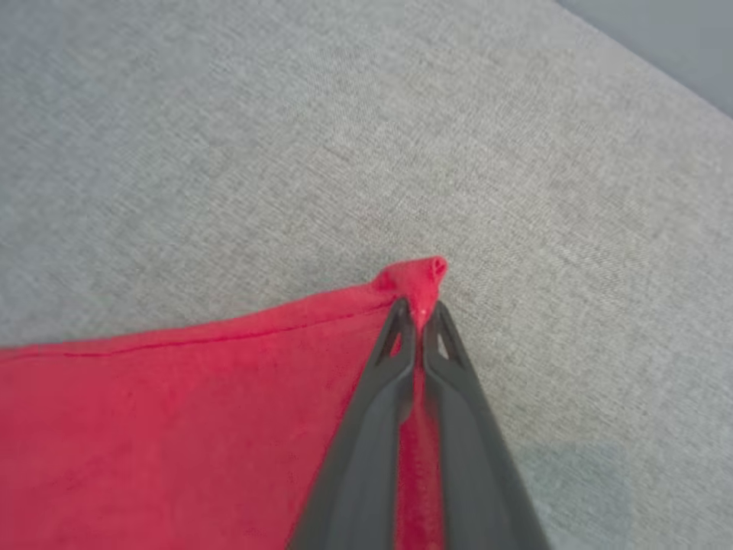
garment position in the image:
x=144, y=427
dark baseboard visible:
NO
